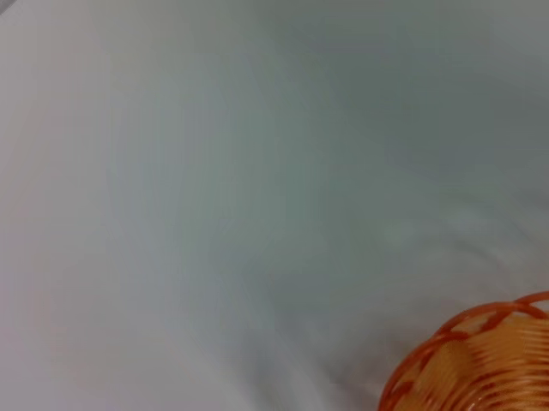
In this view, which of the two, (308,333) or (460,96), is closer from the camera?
(308,333)

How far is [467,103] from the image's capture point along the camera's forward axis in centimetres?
23.7

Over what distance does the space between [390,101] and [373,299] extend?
0.296ft

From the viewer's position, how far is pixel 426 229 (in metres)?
0.221

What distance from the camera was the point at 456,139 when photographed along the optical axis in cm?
23.2

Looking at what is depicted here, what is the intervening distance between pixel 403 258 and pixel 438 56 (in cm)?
9.8

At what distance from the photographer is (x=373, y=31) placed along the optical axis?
24.9 centimetres

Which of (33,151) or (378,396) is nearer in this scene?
(378,396)

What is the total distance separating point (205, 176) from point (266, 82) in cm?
5.4

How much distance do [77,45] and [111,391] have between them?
160 millimetres

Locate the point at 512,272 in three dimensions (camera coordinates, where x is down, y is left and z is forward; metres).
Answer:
(0.026, -0.099, 0.215)

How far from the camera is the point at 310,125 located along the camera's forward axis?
0.237 m

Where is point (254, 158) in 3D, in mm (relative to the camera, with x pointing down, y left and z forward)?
(-22, 6, 233)

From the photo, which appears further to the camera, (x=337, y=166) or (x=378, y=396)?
(x=337, y=166)

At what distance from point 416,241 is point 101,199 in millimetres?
137

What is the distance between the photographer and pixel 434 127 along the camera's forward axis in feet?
0.769

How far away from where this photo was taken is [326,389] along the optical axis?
0.673 feet

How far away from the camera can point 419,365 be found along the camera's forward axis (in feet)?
0.663

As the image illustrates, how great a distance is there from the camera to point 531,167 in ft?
0.746

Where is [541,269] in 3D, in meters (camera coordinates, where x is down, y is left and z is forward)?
(0.025, -0.111, 0.215)

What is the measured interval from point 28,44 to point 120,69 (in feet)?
0.158
